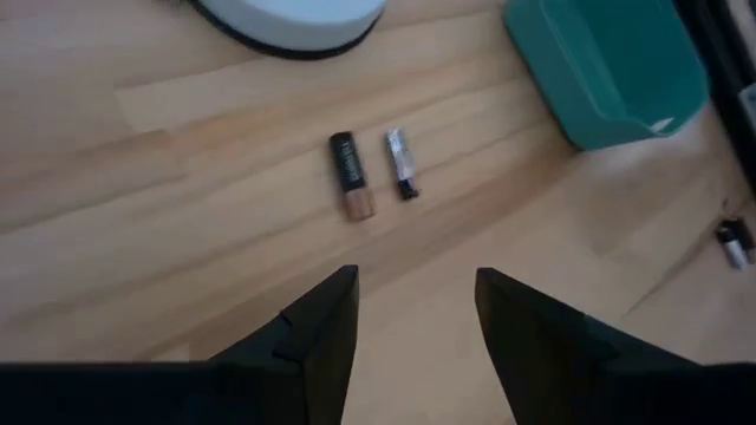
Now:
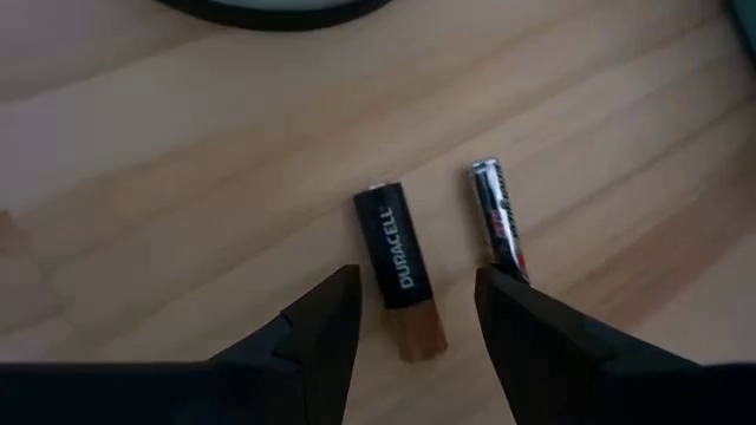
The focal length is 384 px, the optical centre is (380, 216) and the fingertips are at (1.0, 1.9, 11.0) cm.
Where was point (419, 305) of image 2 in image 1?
[360, 189]
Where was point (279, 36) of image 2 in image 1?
[299, 62]
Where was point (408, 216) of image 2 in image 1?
[355, 147]
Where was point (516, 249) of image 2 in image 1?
[410, 174]
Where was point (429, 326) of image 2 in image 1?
[366, 202]
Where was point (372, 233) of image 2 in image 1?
[337, 153]
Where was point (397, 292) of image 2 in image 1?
[348, 183]
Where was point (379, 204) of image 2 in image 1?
[342, 139]
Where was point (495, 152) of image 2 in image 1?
[402, 128]
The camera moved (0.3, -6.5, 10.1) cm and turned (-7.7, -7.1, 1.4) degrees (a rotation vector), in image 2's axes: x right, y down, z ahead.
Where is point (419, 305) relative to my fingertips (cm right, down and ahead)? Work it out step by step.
Match in image 1: (360, 189)
Lens distortion: small
Without the rotation = (360, 189) rotated by (7.7, 7.1, -1.4) degrees = (406, 136)
Shift in y = 136 − 305 = -169 px
Pixels from centre = 136 − 216 = -80 px
Depth = (focal length × move down − pixels from centre × move ahead) / shift = (384 × (-6.5) − (-80) × 10.1) / (-169) = (-2496 − (-808)) / (-169) = -1688 / (-169) = 10.0 cm
Right of the camera = (x − centre x) × depth / focal length = (419 − 380) × 10.0 / 384 = 1.0 cm
Down from the camera = (y − centre y) × depth / focal length = (305 − 216) × 10.0 / 384 = 2.3 cm
Offset = (right, down, depth) − fingertips = (1.0, 2.3, 10.0) − (1.0, 1.9, 11.0) = (0.0, 0.4, -1.0) cm
If I closed now, would that point be between the fingertips? yes
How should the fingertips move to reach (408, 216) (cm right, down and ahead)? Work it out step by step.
Match in image 1: (355, 147)
Lens distortion: small
Without the rotation = (355, 147) rotated by (7.7, 7.1, -1.4) degrees = (400, 92)
Shift in y = 92 − 216 = -124 px
Pixels from centre = 92 − 216 = -124 px
Depth = (focal length × move down − pixels from centre × move ahead) / shift = (384 × (-6.5) − (-124) × 10.1) / (-124) = (-2496 − (-1252.4)) / (-124) = -1243.6 / (-124) = 10.0 cm
Right of the camera = (x − centre x) × depth / focal length = (408 − 380) × 10.0 / 384 = 0.7 cm
Down from the camera = (y − centre y) × depth / focal length = (216 − 216) × 10.0 / 384 = 0.0 cm
Offset = (right, down, depth) − fingertips = (0.7, 0.0, 10.0) − (1.0, 1.9, 11.0) = (-0.3, -1.9, -1.0) cm
If I closed now, would that point be between the fingertips? no
